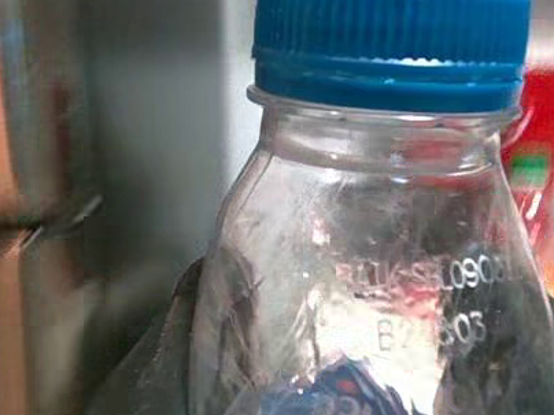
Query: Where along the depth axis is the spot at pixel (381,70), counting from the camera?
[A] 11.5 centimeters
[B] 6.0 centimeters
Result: B
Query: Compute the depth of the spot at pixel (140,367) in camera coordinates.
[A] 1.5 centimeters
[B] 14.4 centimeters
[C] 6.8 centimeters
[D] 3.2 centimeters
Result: C
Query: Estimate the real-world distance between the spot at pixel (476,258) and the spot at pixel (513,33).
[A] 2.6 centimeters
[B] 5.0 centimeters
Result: A
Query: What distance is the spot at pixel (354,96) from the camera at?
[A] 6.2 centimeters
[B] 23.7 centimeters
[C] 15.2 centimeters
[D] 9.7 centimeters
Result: A
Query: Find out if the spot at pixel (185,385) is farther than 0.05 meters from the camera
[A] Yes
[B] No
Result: A
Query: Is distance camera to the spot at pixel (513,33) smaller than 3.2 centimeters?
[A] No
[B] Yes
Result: A
